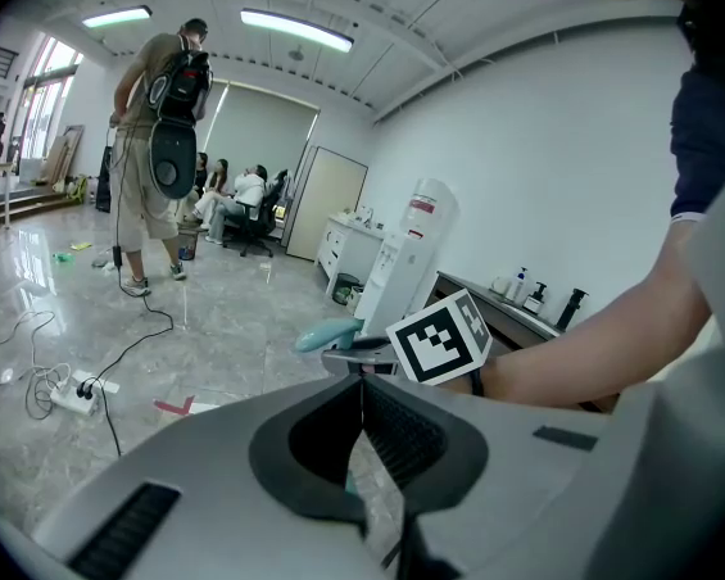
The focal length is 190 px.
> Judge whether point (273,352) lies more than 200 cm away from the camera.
no
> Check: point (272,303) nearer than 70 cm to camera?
no
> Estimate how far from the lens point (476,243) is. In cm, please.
110.7 cm
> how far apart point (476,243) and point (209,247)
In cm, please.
285.7 cm
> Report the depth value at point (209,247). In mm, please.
2073 mm
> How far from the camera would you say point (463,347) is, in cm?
14.2 cm
